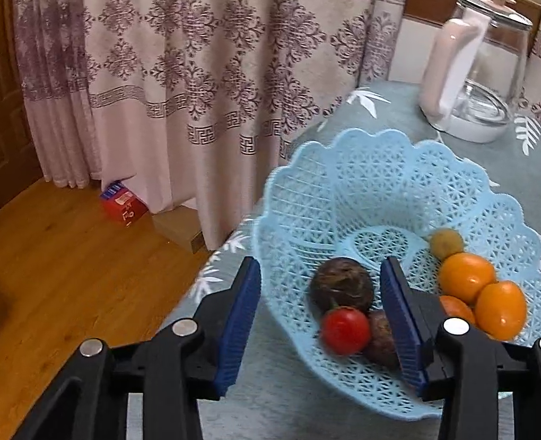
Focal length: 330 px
Quick one: depth of the point at (335, 357)? Round it. 17 cm
Which of the point at (141, 123) and the small yellowish-green fruit at (447, 242) is at the greater distance from the camera? the point at (141, 123)
Work out how far the pale blue plastic lattice basket at (321, 208) is from the camera's viewpoint. Round it. 24 cm
For this image, determine the depth of the point at (286, 423). Round it. 16 cm
how much deeper in the frame is the point at (279, 21) than the point at (354, 150)
Round it. 35 cm
